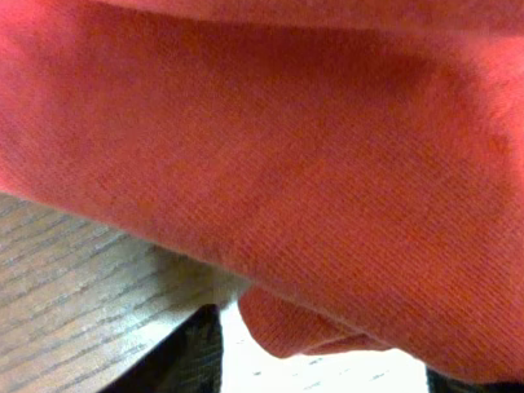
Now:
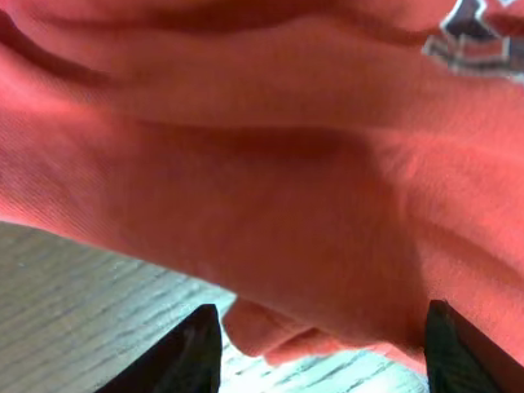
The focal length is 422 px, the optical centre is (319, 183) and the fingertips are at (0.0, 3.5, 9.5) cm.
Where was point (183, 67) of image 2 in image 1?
out of view
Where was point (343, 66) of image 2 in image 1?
out of view
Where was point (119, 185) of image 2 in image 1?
[87, 114]
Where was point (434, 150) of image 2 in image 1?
out of view
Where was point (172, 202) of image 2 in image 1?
[171, 147]
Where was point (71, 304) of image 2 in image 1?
[40, 278]
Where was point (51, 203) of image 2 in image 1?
out of view
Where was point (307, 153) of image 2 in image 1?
[378, 80]
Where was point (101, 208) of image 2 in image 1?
[55, 148]
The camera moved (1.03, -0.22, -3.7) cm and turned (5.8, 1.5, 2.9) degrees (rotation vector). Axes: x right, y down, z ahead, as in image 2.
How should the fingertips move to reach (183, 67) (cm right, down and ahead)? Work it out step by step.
In image 1: out of view, so can't triangulate
Depth by eye ~ 10.9 cm
Right of the camera = (x - centre x) * depth / focal length = (183 - 319) * 10.9 / 422 = -3.5 cm
Down from the camera = (y - centre y) * depth / focal length = (67 - 183) * 10.9 / 422 = -3.0 cm
From the fingertips = (right, down, depth) - fingertips = (-3.5, -3.0, 10.9) - (0.0, 3.5, 9.5) = (-3.5, -6.5, 1.4) cm
Would the fingertips close on that exact spot? no
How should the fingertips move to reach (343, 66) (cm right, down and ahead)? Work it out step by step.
In image 1: out of view, so can't triangulate
Depth by eye ~ 11.2 cm
Right of the camera = (x - centre x) * depth / focal length = (343 - 319) * 11.2 / 422 = 0.6 cm
Down from the camera = (y - centre y) * depth / focal length = (66 - 183) * 11.2 / 422 = -3.1 cm
From the fingertips = (right, down, depth) - fingertips = (0.6, -3.1, 11.2) - (0.0, 3.5, 9.5) = (0.6, -6.6, 1.7) cm
Would the fingertips close on that exact spot? no
